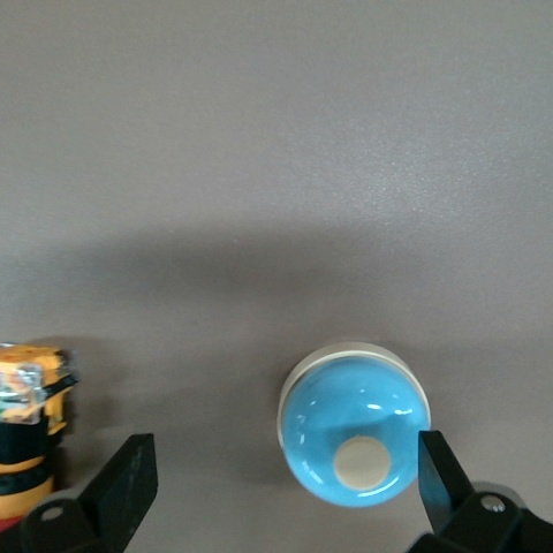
Question: Please report the distance between the lens and the blue bell at 355,439.
Answer: approx. 6.3 in

Question: For the fingertips to meet the orange switch at 9,422, what sideways, vertical and forward/back shift is required?
Answer: left: 4.2 in, up: 0.2 in and forward: 0.2 in

Question: Say the move that gets the fingers lined up with the blue bell at 355,439.
Answer: right: 1.0 in and up: 0.1 in

